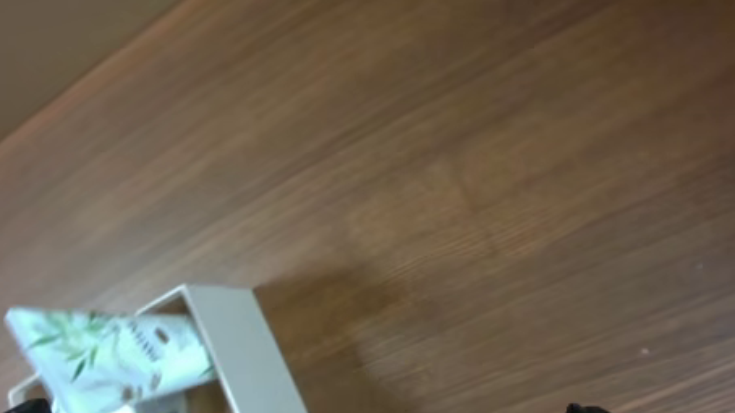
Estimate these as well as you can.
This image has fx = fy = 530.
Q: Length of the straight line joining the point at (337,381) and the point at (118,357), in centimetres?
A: 18.8
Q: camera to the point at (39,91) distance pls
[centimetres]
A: 54.4
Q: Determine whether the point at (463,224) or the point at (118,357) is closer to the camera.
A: point at (118,357)
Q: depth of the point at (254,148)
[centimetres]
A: 48.4
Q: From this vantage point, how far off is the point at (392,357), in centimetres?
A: 41.5
